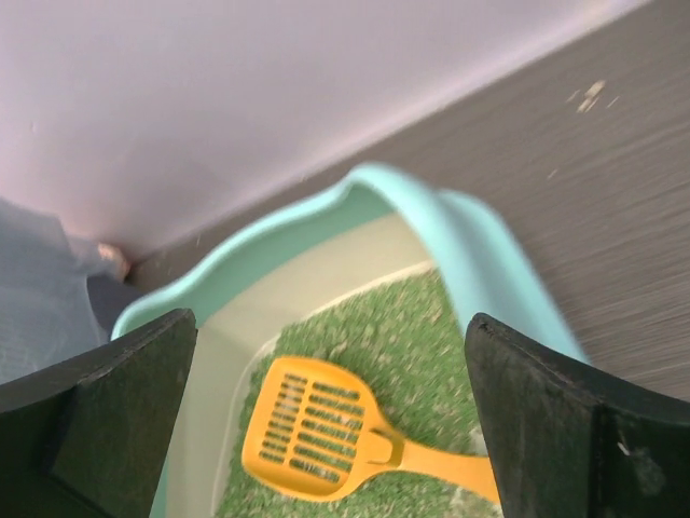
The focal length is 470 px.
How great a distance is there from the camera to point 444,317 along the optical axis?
0.391 metres

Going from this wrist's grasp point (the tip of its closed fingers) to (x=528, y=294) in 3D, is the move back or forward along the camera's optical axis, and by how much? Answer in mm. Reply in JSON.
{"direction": "forward", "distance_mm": 138}

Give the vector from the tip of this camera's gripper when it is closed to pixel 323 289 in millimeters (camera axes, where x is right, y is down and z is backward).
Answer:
(-14, 10, -300)

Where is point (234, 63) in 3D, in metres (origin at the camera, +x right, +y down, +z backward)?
(-0.115, -0.204, -0.486)

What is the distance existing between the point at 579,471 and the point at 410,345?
32.0cm

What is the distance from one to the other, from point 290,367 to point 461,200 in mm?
201

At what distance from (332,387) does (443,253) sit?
0.625 ft

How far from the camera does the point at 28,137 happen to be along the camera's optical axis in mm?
533

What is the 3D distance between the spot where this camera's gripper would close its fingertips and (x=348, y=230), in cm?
23.9

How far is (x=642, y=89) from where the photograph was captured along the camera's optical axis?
404mm

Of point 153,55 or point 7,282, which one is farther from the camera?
point 153,55

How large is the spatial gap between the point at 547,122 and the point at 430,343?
0.235 m

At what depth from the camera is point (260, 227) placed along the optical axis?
1.112 feet

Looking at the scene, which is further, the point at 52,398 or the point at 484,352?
the point at 484,352

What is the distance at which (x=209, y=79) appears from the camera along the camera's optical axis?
1.636 feet

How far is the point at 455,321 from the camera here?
38.5 cm

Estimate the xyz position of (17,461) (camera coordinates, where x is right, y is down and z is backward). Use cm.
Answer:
(-4.8, 3.0, -6.7)

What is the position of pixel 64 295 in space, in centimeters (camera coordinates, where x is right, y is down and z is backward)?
(-23.2, 3.0, -37.9)

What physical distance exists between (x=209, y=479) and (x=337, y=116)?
1.349ft

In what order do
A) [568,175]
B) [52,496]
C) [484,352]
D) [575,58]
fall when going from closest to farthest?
[52,496], [484,352], [568,175], [575,58]

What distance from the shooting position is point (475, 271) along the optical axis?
0.248 m

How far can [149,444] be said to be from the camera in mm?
113

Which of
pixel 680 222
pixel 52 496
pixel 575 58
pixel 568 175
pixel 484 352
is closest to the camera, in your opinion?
pixel 52 496

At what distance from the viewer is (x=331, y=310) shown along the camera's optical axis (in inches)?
17.79

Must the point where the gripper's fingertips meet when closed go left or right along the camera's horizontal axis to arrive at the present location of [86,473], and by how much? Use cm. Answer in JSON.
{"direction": "left", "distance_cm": 4.3}

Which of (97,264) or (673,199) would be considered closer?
(673,199)

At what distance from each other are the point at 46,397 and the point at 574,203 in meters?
0.400
